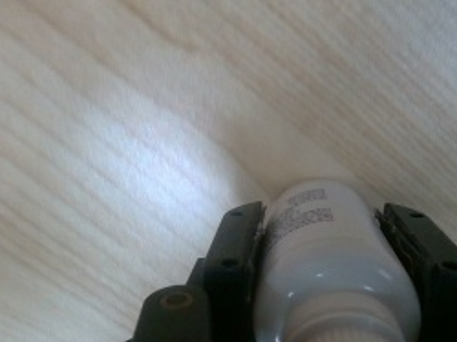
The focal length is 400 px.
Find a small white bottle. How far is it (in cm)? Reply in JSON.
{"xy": [333, 264], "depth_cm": 7.0}
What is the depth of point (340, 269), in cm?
7.0
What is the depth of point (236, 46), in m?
0.101
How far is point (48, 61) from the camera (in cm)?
10.1
